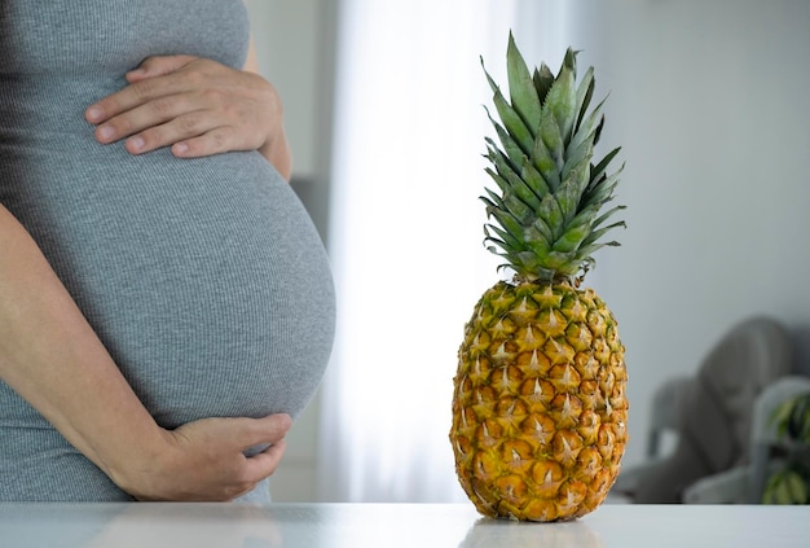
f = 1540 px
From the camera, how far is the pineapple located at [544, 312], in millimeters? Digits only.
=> 1008
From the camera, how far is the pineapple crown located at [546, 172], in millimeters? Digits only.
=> 1019
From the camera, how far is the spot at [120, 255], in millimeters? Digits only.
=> 1139
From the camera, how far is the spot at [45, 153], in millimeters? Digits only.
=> 1150
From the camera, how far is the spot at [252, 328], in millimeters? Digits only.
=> 1172
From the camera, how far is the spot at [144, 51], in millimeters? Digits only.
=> 1234
